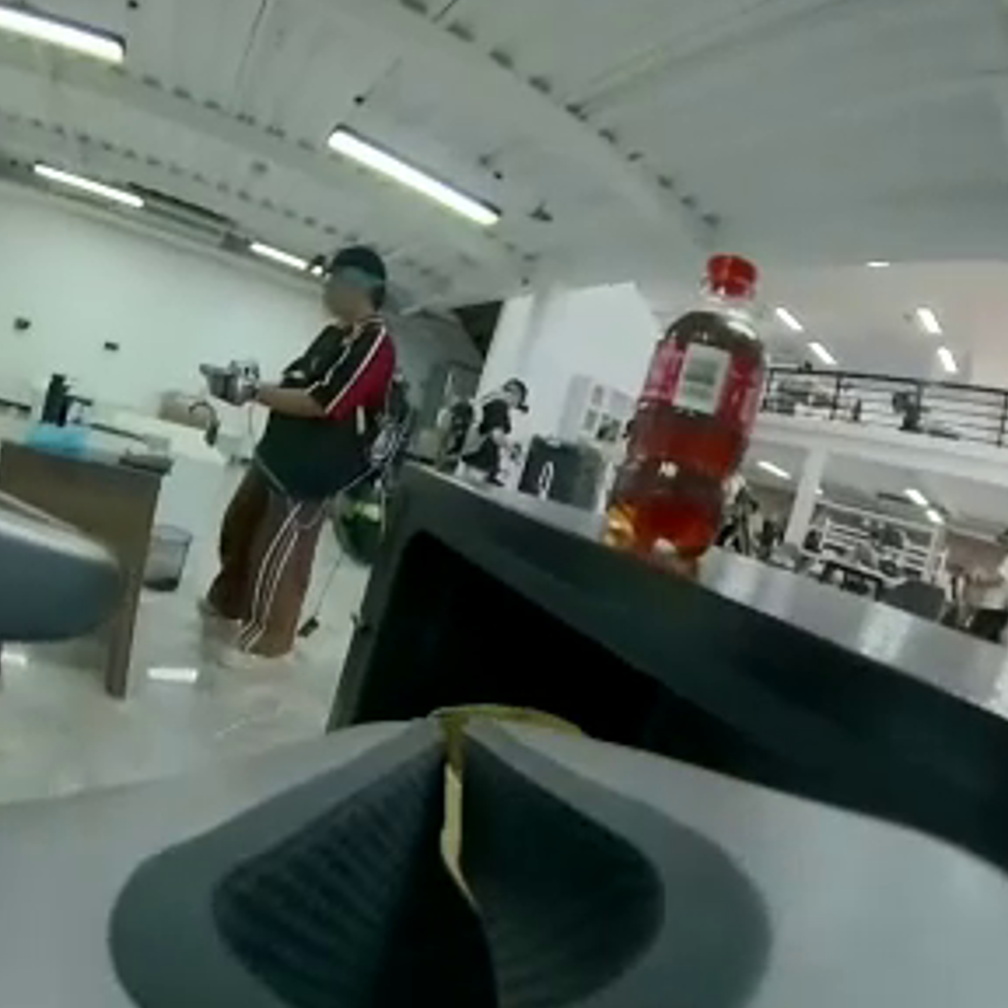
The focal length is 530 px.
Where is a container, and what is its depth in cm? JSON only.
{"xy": [670, 418], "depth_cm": 25.3}
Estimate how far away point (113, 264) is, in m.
4.302
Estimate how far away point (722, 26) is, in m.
1.525
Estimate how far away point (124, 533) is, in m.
1.369
